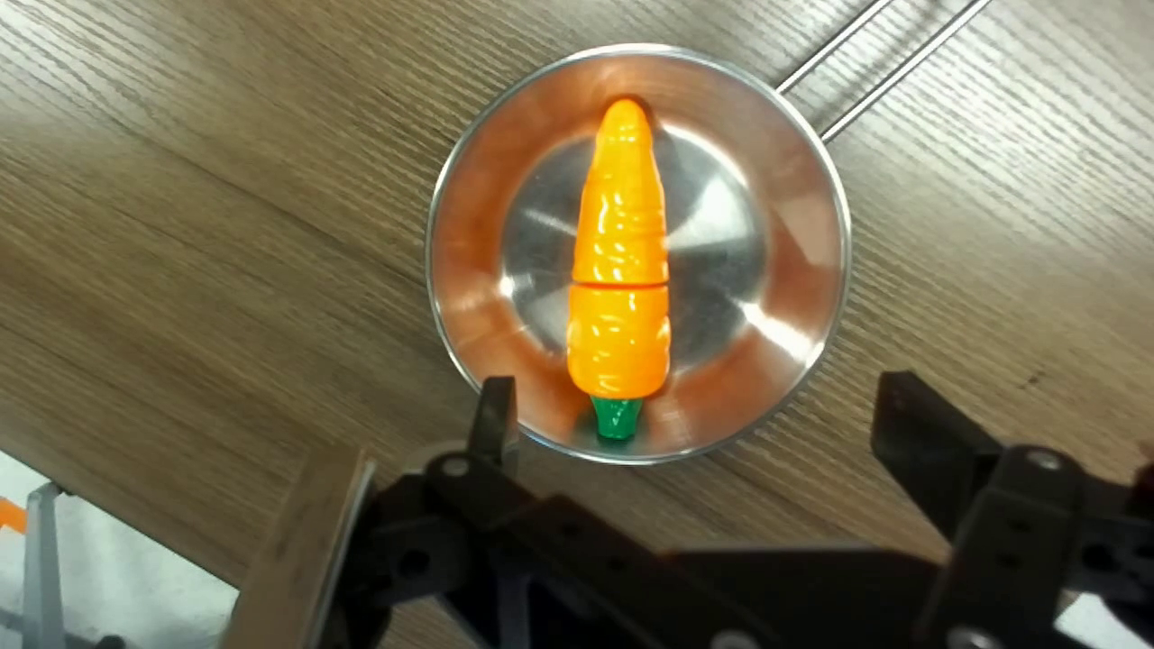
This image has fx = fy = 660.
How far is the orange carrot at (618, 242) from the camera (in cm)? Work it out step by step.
Physical size ≈ 11.0 cm
Edge pixels: (618, 99), (618, 439)
Apparent size = 439 - 99 = 340 px
Depth = focal length × physical size / apparent size = 660 × 11.0 / 340 = 21.4 cm
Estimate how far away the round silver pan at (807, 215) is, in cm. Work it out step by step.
Physical size ≈ 12.1 cm
Edge pixels: (499, 97), (849, 260)
Apparent size = √((849 - 499)² + (260 - 97)²) = 386 px
Depth = focal length × physical size / apparent size = 660 × 12.1 / 386 = 20.7 cm
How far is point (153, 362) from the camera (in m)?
0.258
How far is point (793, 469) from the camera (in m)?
0.251
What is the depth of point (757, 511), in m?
0.256
